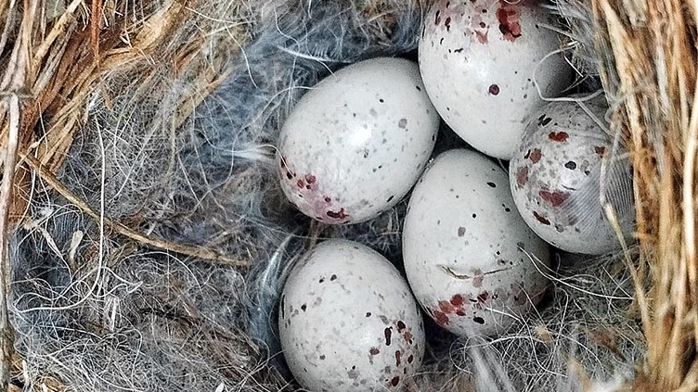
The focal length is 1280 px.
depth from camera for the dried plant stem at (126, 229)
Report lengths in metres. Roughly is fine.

~0.13 m

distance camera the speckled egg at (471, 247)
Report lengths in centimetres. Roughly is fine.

~13 cm

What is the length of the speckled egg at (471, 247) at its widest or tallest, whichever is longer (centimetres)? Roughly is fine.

~2 cm

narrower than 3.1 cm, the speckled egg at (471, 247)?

Yep

